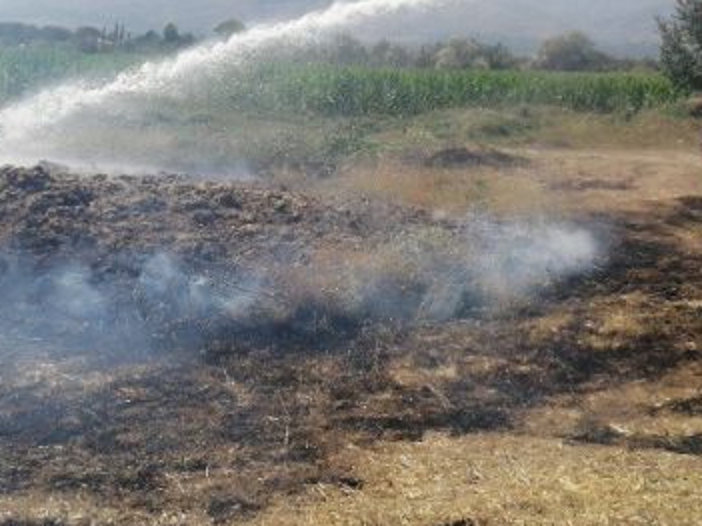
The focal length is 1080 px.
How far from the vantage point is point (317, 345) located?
28.3ft

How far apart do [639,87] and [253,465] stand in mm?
29800

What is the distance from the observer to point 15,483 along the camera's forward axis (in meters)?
6.01

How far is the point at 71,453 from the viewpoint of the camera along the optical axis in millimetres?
6459

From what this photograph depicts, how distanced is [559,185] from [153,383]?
1222cm

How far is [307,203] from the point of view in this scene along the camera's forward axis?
39.4ft

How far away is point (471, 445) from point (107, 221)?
17.1 ft

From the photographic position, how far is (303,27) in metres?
16.3

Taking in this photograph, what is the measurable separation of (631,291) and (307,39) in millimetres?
7834

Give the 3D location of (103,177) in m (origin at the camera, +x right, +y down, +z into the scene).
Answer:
(-2.85, -0.99, 12.41)

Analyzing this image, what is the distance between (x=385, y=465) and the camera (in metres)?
6.33

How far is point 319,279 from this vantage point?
30.9ft

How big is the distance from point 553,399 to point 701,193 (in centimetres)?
1063

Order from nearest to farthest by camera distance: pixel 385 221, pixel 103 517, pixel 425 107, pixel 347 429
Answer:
pixel 103 517
pixel 347 429
pixel 385 221
pixel 425 107

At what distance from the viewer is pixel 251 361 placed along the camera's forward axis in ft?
26.9

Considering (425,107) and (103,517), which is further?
(425,107)

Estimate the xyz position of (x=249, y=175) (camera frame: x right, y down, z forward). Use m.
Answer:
(-1.72, -1.49, 18.12)

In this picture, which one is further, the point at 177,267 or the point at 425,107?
the point at 425,107

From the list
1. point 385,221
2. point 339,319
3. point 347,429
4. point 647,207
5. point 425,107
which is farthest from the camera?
point 425,107

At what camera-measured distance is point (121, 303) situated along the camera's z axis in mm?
8858

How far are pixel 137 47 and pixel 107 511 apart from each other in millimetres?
54284

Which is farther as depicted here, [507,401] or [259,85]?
[259,85]

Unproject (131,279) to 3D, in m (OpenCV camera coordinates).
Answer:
(-1.87, 0.13, 9.22)
